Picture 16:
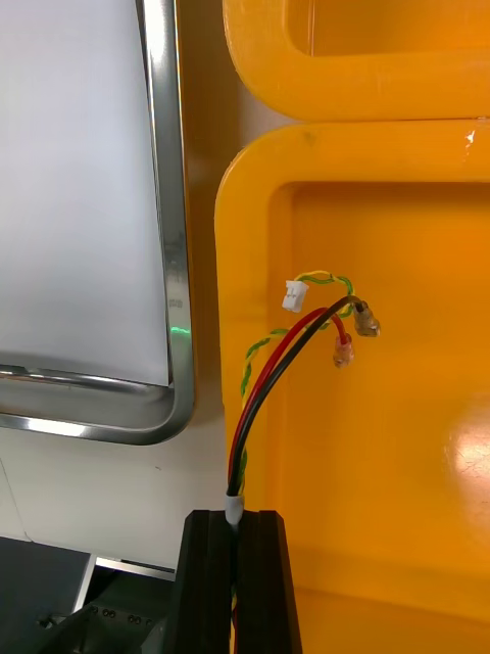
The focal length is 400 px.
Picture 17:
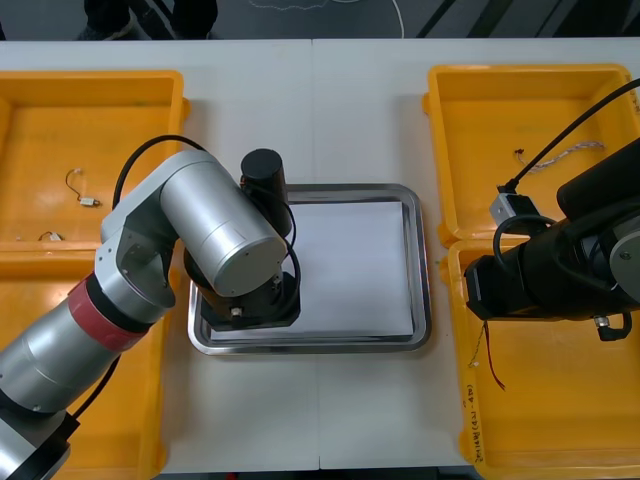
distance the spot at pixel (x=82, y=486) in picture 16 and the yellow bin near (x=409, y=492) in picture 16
That's roughly 8.6 inches.
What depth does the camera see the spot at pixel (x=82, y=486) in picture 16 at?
11.3 inches from the camera.
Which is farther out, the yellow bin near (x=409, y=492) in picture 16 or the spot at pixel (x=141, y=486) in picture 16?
The spot at pixel (x=141, y=486) in picture 16 is farther.
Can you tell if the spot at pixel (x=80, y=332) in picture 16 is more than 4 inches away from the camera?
yes
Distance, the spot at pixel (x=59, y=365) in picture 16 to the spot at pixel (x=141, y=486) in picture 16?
About 4.0 inches, straight-line.
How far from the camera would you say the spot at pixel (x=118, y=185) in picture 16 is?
7.5 inches from the camera.
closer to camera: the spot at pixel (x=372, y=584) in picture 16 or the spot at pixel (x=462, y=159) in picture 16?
The spot at pixel (x=462, y=159) in picture 16 is the nearer one.
